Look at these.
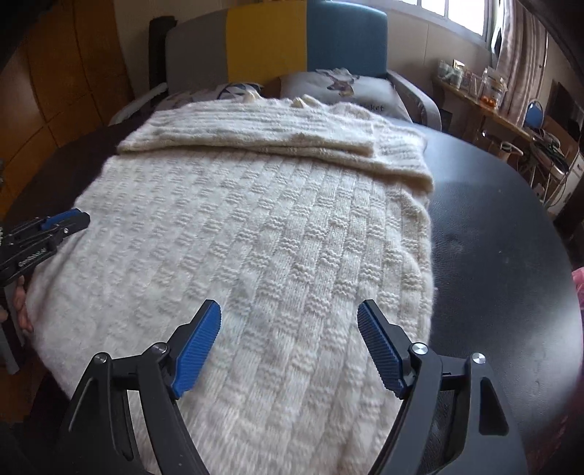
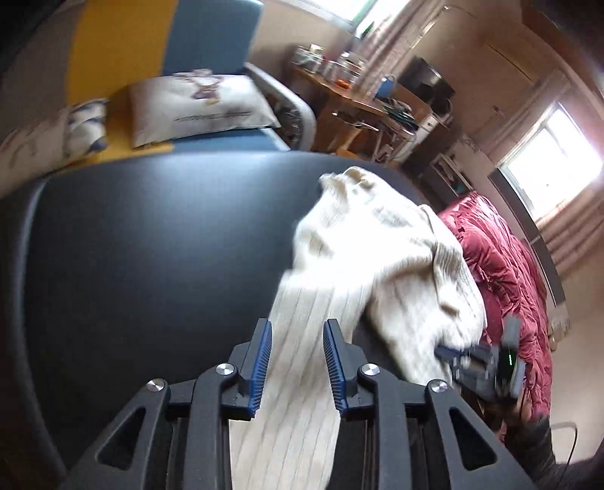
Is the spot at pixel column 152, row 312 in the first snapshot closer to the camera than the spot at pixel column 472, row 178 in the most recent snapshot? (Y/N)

Y.

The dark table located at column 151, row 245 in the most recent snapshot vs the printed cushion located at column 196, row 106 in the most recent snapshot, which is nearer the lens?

dark table

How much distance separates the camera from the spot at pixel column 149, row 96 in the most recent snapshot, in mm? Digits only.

491

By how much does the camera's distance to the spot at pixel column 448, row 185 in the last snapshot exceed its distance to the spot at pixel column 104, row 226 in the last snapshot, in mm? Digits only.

1930

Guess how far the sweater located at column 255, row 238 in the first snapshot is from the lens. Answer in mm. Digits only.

171

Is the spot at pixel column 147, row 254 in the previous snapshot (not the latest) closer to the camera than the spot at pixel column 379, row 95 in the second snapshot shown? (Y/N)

Y.

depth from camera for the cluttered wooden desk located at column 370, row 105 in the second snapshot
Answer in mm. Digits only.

1014

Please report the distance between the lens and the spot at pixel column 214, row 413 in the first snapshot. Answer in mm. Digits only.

96

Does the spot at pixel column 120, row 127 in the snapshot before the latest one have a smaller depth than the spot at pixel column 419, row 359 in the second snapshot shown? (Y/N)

N.

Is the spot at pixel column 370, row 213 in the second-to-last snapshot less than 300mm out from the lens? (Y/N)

Y.

